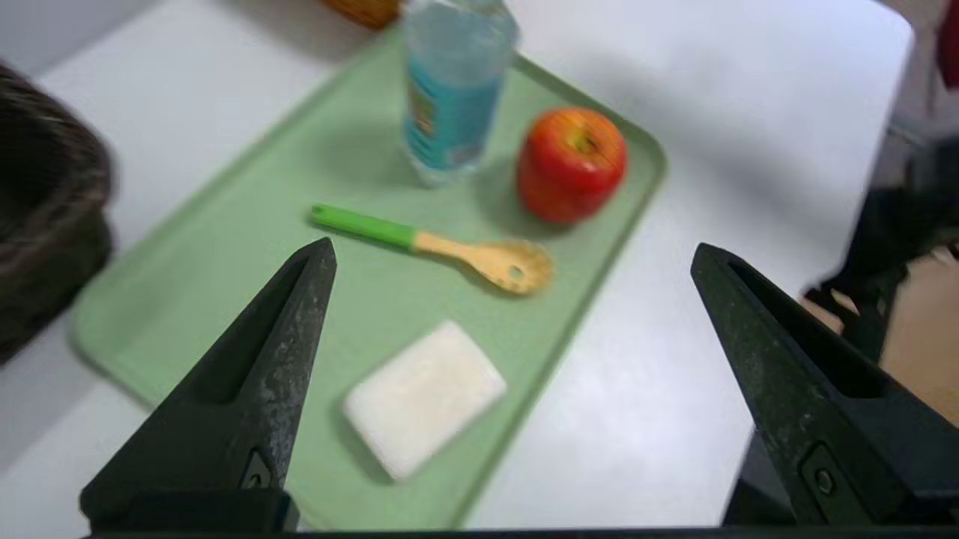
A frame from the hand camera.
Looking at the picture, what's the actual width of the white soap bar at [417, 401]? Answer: 58 millimeters
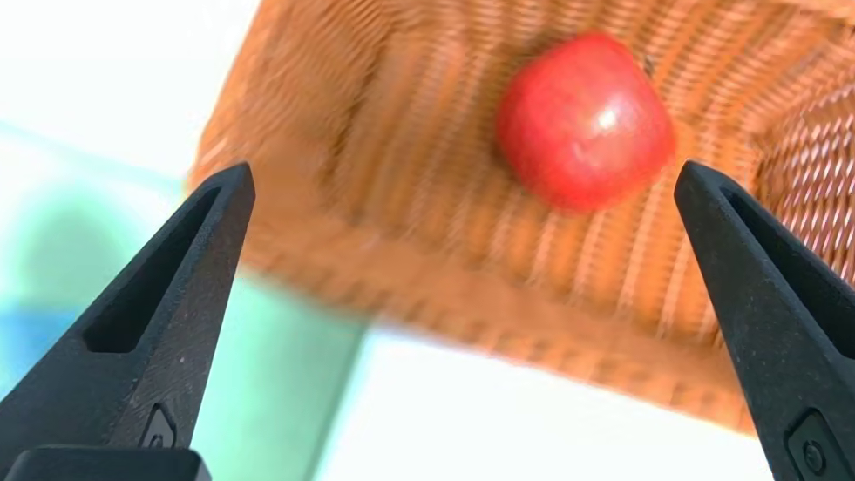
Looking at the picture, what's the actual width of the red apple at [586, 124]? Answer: 75 millimeters
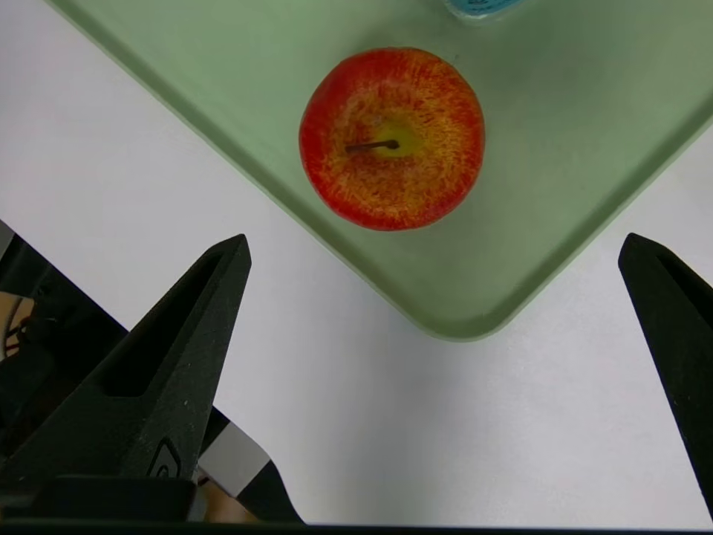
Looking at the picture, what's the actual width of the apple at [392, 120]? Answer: 73 millimeters
